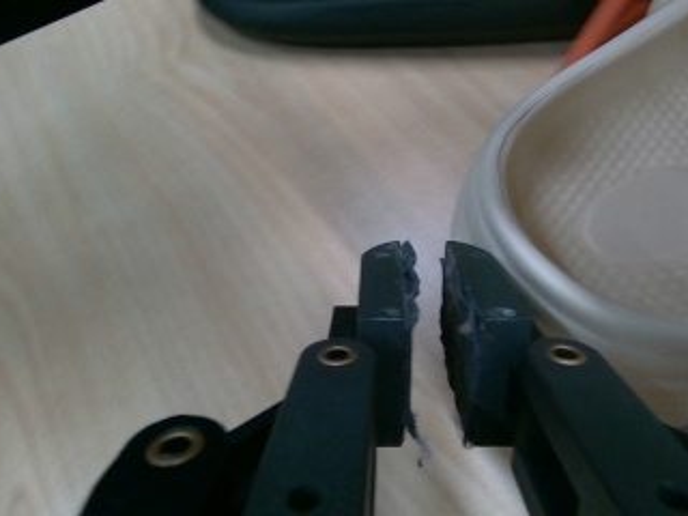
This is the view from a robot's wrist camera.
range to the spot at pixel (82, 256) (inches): 8
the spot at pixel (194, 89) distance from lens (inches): 9
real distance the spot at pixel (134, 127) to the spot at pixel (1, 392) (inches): 5
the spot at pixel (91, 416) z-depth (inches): 6
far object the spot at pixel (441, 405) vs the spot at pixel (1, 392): spot at pixel (1, 392)
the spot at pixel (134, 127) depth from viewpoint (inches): 9
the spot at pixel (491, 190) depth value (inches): 4
